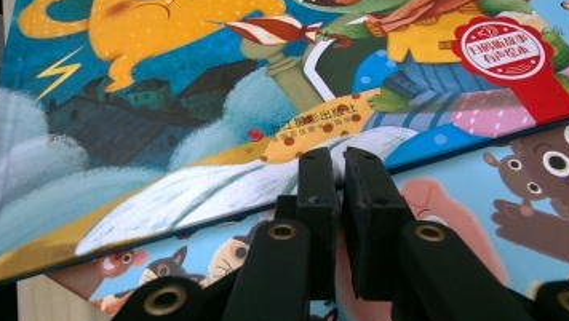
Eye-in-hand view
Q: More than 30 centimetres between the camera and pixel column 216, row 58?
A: No
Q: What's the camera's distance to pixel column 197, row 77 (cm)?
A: The depth is 12.7 centimetres.
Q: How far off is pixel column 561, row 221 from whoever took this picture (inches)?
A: Roughly 4.0 inches.
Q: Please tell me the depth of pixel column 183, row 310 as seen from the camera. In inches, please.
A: Close to 2.1 inches.
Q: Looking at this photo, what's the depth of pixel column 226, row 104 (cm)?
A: Close to 11.7 centimetres.
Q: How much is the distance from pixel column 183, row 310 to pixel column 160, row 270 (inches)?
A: 1.7 inches or so.
